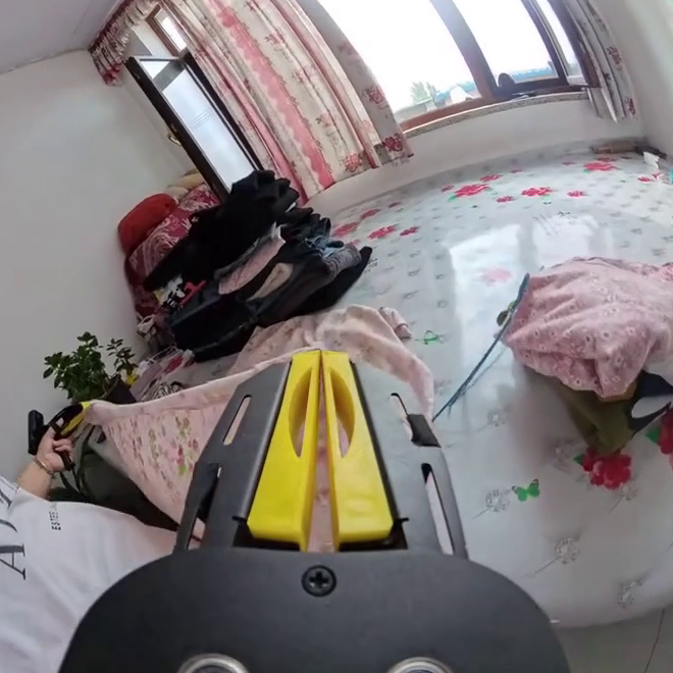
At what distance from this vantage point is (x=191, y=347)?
108.3cm

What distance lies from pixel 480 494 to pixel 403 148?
1.814 meters

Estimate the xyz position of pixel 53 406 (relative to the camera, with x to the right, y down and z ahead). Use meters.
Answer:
(-1.480, 0.341, 0.999)

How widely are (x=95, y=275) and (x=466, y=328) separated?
6.350 ft

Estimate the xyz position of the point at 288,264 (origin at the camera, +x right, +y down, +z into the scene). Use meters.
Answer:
(-0.152, -0.231, 0.892)

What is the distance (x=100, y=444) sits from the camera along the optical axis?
3.222 feet

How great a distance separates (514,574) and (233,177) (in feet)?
7.732

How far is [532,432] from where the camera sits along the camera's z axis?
14.45 inches

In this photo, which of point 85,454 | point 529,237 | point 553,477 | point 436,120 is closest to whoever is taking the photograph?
point 553,477

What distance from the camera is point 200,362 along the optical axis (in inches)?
44.24

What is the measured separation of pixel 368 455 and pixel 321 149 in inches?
78.67

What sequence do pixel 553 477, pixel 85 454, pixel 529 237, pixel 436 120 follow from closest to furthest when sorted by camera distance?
pixel 553 477, pixel 529 237, pixel 85 454, pixel 436 120

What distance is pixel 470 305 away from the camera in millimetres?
659

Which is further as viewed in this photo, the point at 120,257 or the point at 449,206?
the point at 120,257

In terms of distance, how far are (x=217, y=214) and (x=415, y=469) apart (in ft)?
3.078

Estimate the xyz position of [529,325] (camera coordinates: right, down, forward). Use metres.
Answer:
(0.273, -0.019, 0.357)

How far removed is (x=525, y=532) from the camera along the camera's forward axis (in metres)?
0.266

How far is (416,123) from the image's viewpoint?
5.038ft

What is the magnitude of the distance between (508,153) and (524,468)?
1857mm

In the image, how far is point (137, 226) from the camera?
4.688 feet

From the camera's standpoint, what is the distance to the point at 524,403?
0.411 m

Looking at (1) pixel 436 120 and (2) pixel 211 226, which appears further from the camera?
(1) pixel 436 120

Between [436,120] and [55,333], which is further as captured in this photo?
[436,120]
